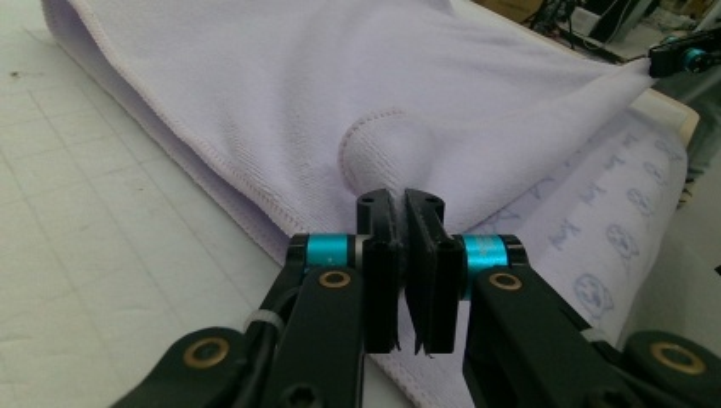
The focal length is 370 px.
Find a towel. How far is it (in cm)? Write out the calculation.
Location: (313, 101)
Opposite edges: (82, 65), (674, 203)
Apparent size = sqrt((674 - 82)^2 + (203 - 65)^2) = 608 px
Real size ≈ 37.1 cm
Depth = focal length * real size / apparent size = 370 * 37.1 / 608 = 22.6 cm
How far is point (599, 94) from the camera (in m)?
0.26
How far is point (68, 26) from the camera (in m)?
0.20
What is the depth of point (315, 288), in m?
0.07
